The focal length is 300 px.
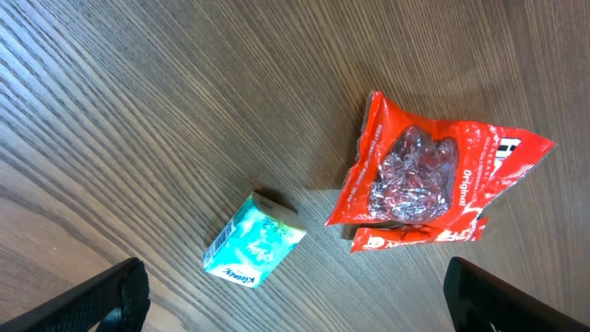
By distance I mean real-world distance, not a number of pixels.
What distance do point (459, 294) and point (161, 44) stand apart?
193 mm

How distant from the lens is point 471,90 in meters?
0.24

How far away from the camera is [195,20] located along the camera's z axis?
0.580 feet

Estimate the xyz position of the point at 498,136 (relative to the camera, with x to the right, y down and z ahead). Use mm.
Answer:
(160, -24, 234)

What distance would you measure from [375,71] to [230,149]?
4.74 inches

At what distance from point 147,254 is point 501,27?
0.33 metres

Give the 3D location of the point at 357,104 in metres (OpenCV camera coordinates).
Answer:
(0.046, -0.047, 0.225)

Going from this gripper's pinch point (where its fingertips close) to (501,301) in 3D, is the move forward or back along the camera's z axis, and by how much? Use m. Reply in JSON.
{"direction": "back", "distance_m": 0.027}

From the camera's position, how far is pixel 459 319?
86mm

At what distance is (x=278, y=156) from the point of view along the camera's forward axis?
0.23m

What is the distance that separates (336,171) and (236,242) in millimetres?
98

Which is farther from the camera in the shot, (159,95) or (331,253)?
(331,253)

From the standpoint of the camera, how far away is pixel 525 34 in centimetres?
22.8

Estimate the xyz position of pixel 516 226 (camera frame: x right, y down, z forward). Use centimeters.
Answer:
(25.5, 6.9, 34.2)

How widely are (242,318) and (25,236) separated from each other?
20.4 centimetres

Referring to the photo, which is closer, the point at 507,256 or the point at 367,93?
the point at 367,93

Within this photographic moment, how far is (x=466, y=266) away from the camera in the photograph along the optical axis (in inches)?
3.29

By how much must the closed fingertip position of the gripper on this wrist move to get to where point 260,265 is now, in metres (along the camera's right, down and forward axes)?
(-0.028, 0.046, 0.148)

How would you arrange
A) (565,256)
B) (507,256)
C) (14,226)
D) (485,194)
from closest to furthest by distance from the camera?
(14,226)
(485,194)
(507,256)
(565,256)

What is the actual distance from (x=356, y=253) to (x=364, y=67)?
0.600ft

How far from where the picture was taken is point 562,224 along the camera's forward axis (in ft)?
1.18

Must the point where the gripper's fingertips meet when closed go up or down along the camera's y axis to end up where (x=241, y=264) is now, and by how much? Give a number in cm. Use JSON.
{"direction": "down", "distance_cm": 4.4}

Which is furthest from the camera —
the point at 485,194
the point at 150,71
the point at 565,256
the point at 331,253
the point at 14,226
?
the point at 565,256

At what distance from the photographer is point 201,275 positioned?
0.896 feet

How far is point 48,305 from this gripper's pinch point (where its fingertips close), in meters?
0.06

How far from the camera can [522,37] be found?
22.9 centimetres

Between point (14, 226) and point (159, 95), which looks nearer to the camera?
point (159, 95)
